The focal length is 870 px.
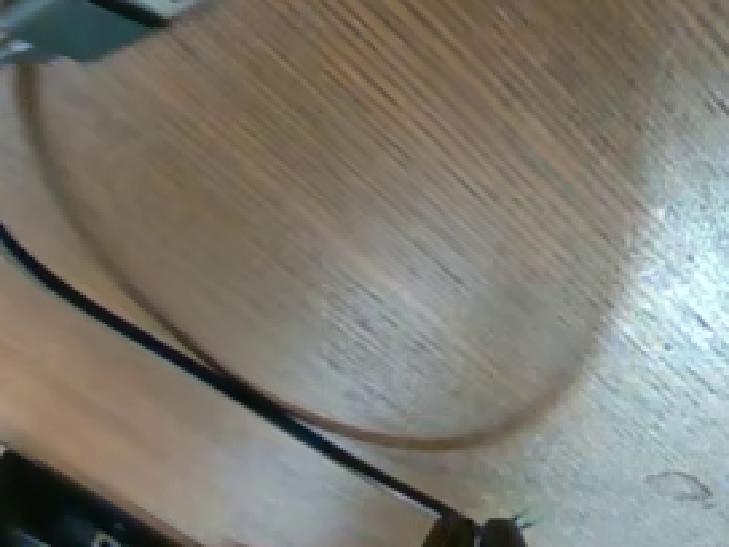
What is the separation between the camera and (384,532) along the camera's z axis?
0.235 m

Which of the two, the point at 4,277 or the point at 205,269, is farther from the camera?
the point at 4,277

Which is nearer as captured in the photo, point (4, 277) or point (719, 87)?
point (719, 87)

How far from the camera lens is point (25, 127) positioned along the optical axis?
0.157 meters

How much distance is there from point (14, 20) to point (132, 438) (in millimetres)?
152

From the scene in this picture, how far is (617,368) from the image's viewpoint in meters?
0.137

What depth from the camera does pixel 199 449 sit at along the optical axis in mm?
241

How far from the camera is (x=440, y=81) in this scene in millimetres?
108

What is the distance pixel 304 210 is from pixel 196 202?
22mm

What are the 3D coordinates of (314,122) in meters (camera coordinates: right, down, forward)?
(-0.006, -0.021, 0.124)

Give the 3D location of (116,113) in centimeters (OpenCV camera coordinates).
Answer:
(-3.8, -2.5, 14.3)

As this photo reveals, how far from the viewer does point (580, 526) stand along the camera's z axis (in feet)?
0.612

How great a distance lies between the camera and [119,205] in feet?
0.537

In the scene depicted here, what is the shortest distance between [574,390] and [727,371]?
0.029 m

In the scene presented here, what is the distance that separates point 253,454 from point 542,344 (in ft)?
0.361

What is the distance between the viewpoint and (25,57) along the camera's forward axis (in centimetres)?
14.2

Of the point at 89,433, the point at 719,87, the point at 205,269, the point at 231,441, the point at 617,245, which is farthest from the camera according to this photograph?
the point at 89,433

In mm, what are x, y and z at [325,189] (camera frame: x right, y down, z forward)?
(-5, -13, 135)

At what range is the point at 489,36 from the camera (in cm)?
9.9

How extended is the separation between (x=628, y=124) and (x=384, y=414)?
0.099m

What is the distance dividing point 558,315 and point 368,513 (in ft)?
0.374

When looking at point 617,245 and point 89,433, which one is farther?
point 89,433

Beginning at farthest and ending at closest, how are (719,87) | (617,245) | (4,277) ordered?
(4,277)
(617,245)
(719,87)
